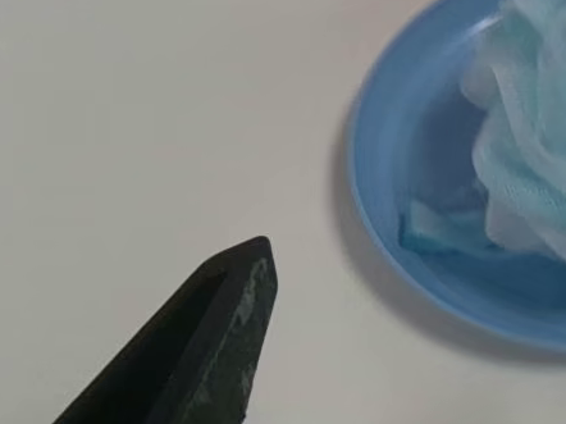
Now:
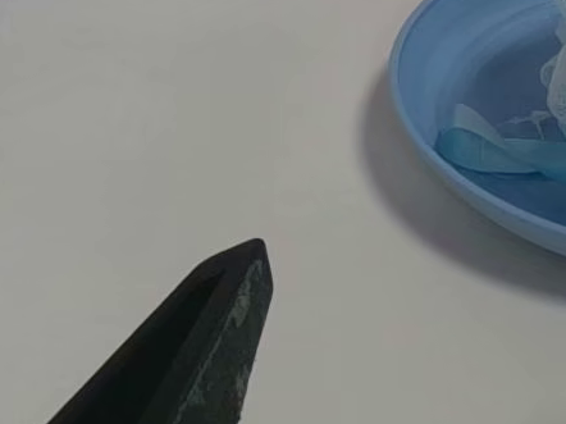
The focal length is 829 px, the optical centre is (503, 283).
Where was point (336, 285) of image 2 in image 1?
[345, 376]
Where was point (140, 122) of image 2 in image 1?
[142, 229]
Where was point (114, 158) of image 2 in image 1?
[132, 272]
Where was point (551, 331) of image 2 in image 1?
[517, 395]
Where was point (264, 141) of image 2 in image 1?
[253, 234]
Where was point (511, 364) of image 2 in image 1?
out of view
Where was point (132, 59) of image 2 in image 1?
[113, 155]
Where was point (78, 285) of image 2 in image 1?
hidden
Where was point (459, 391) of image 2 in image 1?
out of view
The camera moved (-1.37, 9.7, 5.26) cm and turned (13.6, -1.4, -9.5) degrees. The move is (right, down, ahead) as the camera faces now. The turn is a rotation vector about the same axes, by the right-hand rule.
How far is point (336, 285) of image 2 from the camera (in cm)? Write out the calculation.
Match in image 1: (345, 376)
Lens distortion: small
Corrected for the turn = (345, 376) rotated by (-13.6, 1.4, 9.5) degrees = (327, 555)
Parallax in y = 555 - 285 = 270 px
Pixels from centre = 555 - 283 = 272 px
Depth = (focal length × move down - pixels from centre × move ahead) / parallax = (829 × 9.7 - 272 × 5.26) / 270 = (8041.3 - 1430.72) / 270 = 6610.58 / 270 = 24.5 cm
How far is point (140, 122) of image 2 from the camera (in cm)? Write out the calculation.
Match in image 1: (142, 229)
Lens distortion: small
Corrected for the turn = (142, 229) rotated by (-13.6, 1.4, 9.5) degrees = (162, 368)
Parallax in y = 368 - 122 = 246 px
Pixels from centre = 368 - 283 = 85 px
Depth = (focal length × move down - pixels from centre × move ahead) / parallax = (829 × 9.7 - 85 × 5.26) / 246 = (8041.3 - 447.1) / 246 = 7594.2 / 246 = 30.9 cm
